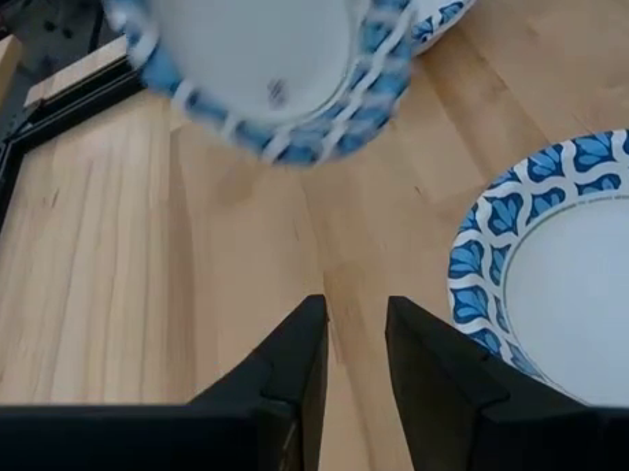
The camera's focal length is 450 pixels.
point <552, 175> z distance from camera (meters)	0.259
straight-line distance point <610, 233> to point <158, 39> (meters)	0.267
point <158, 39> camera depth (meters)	0.208
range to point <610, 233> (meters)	0.254
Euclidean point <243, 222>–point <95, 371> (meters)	0.176
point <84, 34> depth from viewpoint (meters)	3.244
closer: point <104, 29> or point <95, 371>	point <95, 371>
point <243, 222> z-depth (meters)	0.395
